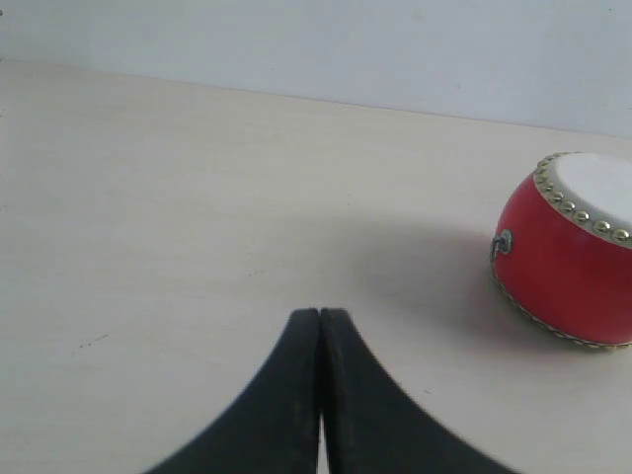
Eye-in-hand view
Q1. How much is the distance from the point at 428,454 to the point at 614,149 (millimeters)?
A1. Approx. 724 millimeters.

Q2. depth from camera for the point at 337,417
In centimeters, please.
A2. Approx. 7 centimeters.

